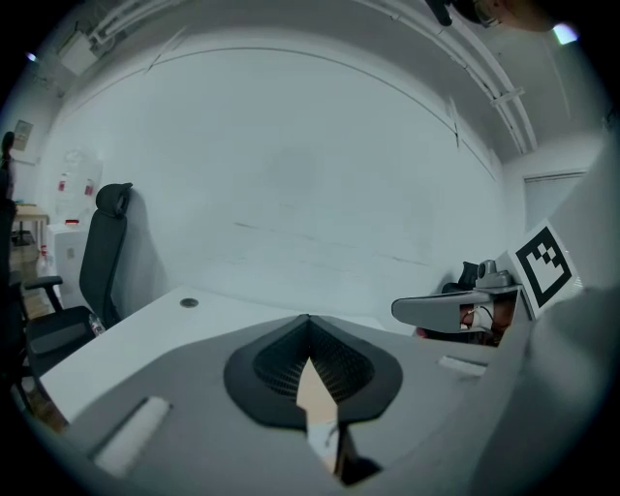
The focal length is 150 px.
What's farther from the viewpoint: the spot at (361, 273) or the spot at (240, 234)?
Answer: The spot at (361, 273) is the more distant one.
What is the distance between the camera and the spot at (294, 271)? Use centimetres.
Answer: The spot at (294, 271) sits about 59.9 cm away.
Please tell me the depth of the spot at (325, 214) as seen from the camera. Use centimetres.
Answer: It's about 59.9 cm away.
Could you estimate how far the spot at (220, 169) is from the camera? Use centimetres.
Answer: I'd estimate 51.3 cm.
